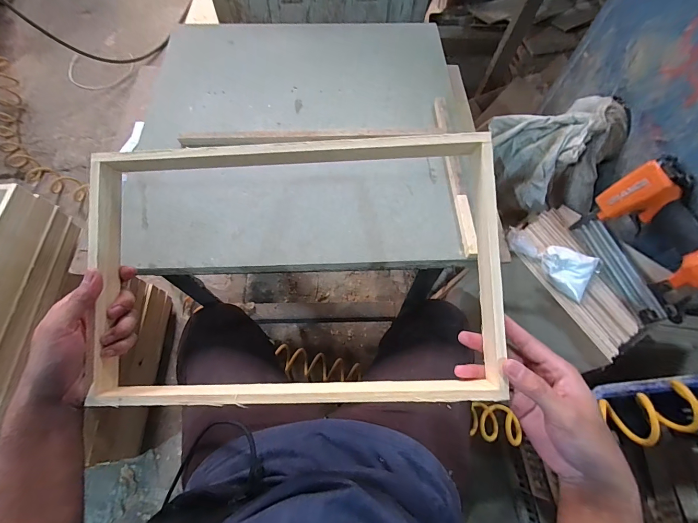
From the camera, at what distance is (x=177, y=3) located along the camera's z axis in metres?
1.569

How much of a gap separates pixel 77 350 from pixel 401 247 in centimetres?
40.6

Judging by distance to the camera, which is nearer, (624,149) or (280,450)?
(280,450)

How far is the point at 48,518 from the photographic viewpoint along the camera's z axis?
27.8cm

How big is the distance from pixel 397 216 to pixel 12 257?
572 mm

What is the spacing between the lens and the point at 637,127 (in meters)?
0.584

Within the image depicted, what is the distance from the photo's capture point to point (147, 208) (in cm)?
53.8

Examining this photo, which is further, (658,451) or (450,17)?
(450,17)

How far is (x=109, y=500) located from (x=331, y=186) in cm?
86.3

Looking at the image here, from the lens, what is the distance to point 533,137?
2.175 ft

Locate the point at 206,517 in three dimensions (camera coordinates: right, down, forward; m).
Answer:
(-0.148, 0.266, 0.341)

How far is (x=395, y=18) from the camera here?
1267 mm

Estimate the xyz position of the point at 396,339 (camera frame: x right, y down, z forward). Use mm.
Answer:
(91, 149, 631)

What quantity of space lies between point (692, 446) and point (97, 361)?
42.29 inches

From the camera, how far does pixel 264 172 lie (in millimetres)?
565

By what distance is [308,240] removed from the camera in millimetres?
517

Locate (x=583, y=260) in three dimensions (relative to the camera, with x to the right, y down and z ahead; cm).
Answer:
(41.4, -0.2, 58.2)

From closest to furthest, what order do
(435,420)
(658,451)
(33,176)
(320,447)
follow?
(320,447)
(435,420)
(658,451)
(33,176)

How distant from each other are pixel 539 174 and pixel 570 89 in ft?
0.833

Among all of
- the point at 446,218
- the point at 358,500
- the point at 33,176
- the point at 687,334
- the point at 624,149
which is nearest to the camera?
the point at 358,500

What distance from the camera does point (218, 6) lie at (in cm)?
118.5

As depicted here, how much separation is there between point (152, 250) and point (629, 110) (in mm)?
855

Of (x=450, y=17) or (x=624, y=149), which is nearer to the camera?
(x=624, y=149)
